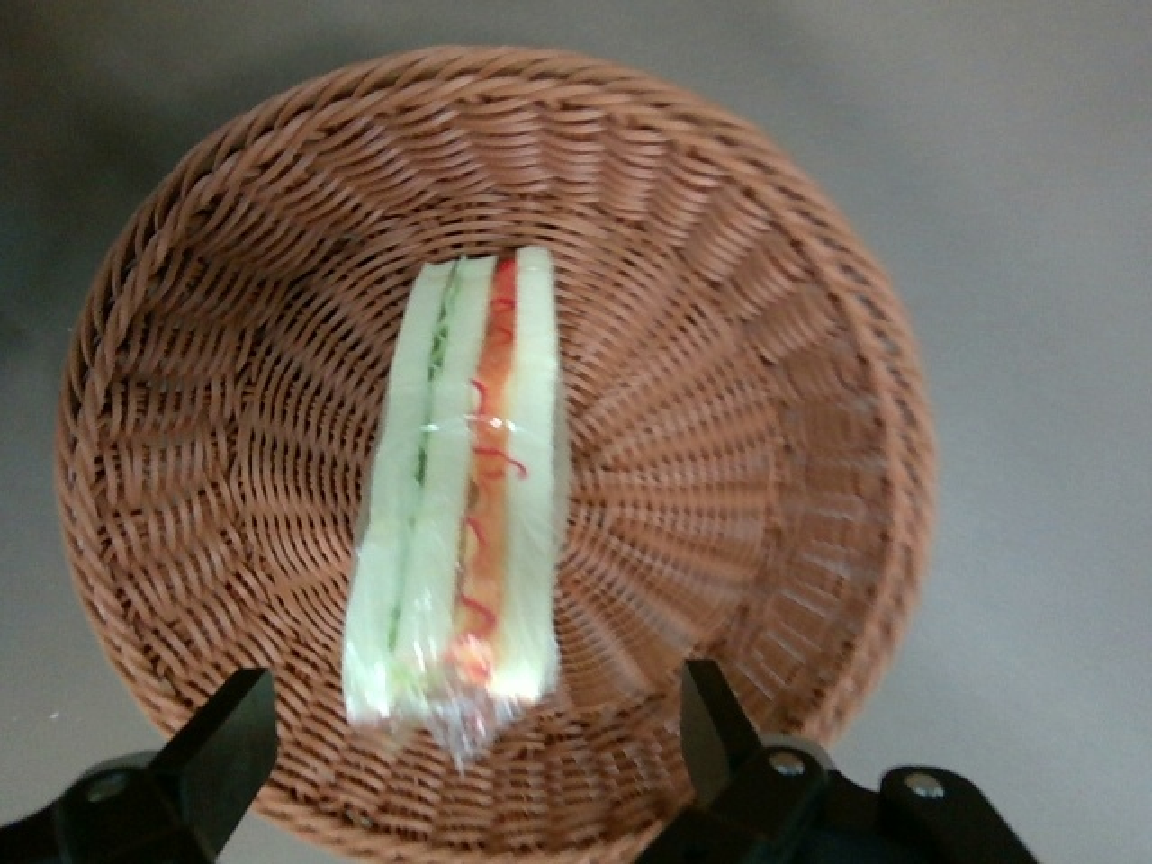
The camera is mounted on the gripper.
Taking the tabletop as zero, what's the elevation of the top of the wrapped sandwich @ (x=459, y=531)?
12.4 cm
